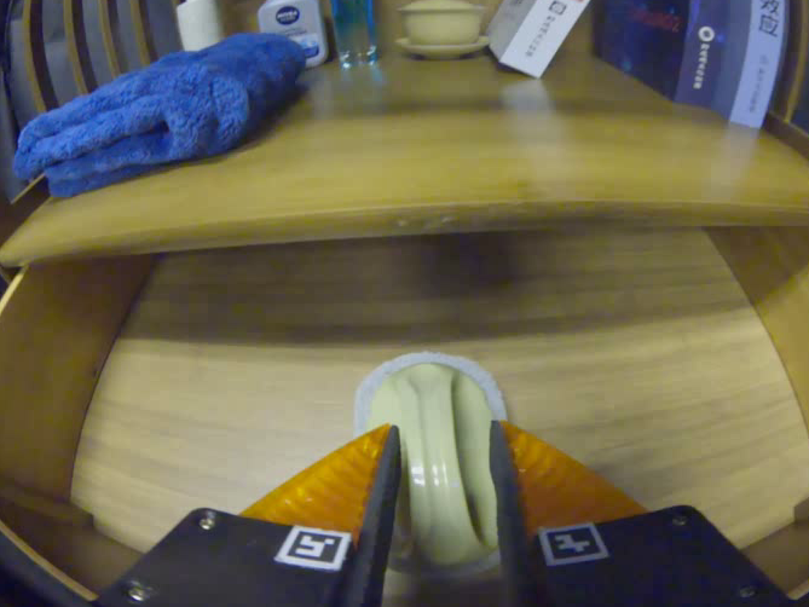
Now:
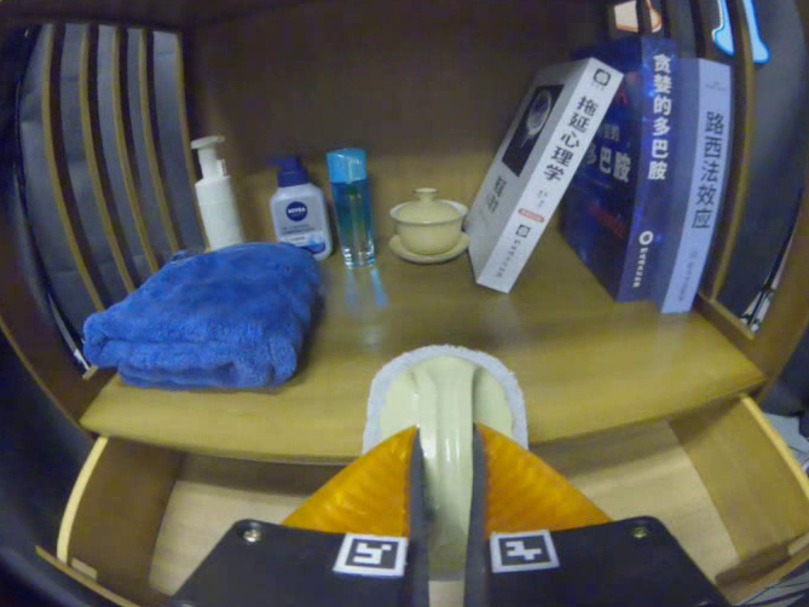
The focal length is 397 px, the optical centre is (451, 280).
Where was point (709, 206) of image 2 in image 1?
[774, 15]
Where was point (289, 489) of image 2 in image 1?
[239, 332]
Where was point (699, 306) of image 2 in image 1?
[771, 125]
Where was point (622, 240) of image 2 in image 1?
[677, 35]
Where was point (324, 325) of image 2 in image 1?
[302, 102]
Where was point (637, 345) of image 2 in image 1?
[711, 139]
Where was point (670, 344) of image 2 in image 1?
[742, 146]
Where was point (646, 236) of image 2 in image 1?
[706, 32]
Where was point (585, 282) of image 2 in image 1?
[633, 84]
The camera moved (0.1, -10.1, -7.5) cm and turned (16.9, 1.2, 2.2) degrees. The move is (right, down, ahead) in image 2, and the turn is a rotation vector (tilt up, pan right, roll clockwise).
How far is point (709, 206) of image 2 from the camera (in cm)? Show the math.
Match in image 1: (774, 15)
Lens distortion: too large to triangulate
Depth by eye ≈ 26.2 cm
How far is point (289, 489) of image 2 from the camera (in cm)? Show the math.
Match in image 1: (239, 332)
Lens distortion: too large to triangulate
Depth by eye ≈ 28.3 cm
